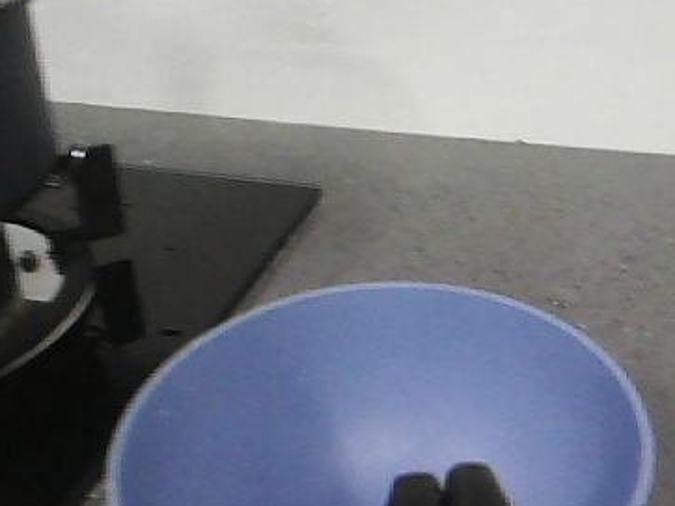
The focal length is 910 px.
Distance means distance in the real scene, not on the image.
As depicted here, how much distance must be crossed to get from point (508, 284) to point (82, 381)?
0.201 meters

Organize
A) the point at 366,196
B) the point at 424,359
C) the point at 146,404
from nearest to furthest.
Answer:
the point at 146,404
the point at 424,359
the point at 366,196

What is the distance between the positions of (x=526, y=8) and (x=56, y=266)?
12.55 inches

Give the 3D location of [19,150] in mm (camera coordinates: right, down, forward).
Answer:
(-127, -41, 391)

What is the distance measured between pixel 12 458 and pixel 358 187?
10.28 inches

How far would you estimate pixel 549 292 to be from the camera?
1.448 feet

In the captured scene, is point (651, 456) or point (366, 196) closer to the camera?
point (651, 456)

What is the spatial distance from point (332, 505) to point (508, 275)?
0.193 m

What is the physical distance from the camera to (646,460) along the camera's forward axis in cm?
22.5

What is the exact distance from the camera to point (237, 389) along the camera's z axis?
29.7cm

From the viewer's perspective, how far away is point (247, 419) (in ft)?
0.981

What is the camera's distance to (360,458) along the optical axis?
0.309 m

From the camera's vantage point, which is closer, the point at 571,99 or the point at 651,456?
the point at 651,456

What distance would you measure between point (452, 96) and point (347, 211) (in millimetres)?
138

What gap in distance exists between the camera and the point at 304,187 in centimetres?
54.2

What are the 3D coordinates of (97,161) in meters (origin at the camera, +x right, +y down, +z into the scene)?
(-0.114, -0.043, 0.460)

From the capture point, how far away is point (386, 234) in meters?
0.503

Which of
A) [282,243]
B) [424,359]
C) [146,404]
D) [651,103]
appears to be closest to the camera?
[146,404]

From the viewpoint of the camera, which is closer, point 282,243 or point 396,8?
point 282,243

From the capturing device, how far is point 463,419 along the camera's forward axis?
0.974ft

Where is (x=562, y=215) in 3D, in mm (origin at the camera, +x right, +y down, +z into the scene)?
(127, -21, 507)

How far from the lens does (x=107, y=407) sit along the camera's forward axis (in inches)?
15.06

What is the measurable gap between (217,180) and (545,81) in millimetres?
220
